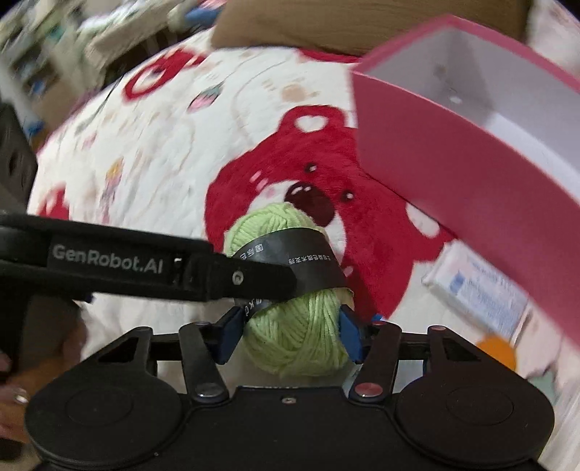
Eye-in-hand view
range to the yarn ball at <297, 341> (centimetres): 12.6
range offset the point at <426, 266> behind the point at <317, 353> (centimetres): 6.8
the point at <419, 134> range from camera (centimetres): 14.3
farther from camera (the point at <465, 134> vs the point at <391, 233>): point at <391, 233>
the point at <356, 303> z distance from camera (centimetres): 19.3
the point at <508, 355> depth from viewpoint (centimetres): 12.2
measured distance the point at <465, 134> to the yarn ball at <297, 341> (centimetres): 14.0
